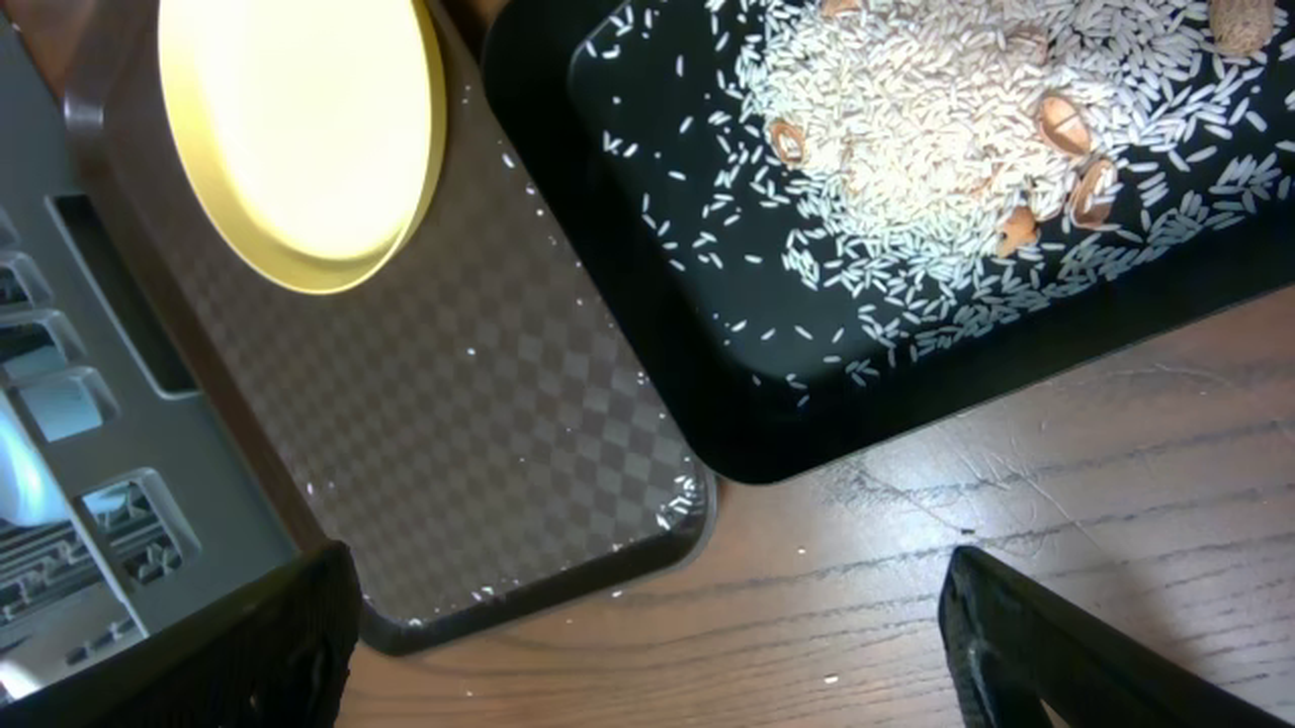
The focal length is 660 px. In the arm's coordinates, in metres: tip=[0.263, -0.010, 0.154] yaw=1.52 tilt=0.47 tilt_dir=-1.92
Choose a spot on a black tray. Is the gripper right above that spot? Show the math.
Black tray: pixel (761, 437)
Where the gripper would land: (843, 340)
Error right in the picture ≈ -0.025 m
Error up in the picture ≈ -0.039 m
Picture right, in the arm's axes = (cos(yaw), sin(yaw)) = (cos(1.52), sin(1.52)) = (0.051, 0.999)
Picture up, in the arm's axes = (-sin(yaw), cos(yaw)) = (-0.999, 0.051)
Move = error right × picture right + error up × picture up = -0.025 × (0.051, 0.999) + (-0.039) × (-0.999, 0.051) = (0.038, -0.027) m
New position = tip + move = (0.263, -0.010) + (0.038, -0.027) = (0.301, -0.037) m
Distance to move = √(0.038² + (-0.027)²) = 0.047 m
Lined up (within 0.02 m)? 0.047 ≥ 0.02, so no
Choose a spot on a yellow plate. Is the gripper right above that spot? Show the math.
Yellow plate: pixel (304, 79)
Where the gripper would land: (843, 340)
Error right in the picture ≈ -0.262 m
Error up in the picture ≈ 0.099 m
Picture right, in the arm's axes = (cos(yaw), sin(yaw)) = (cos(1.52), sin(1.52)) = (0.051, 0.999)
Picture up, in the arm's axes = (-sin(yaw), cos(yaw)) = (-0.999, 0.051)
Move = error right × picture right + error up × picture up = -0.262 × (0.051, 0.999) + 0.099 × (-0.999, 0.051) = (-0.112, -0.257) m
New position = tip + move = (0.263, -0.010) + (-0.112, -0.257) = (0.151, -0.267) m
Distance to move = √((-0.112)² + (-0.257)²) = 0.280 m
Lined up (within 0.02 m)? 0.280 ≥ 0.02, so no
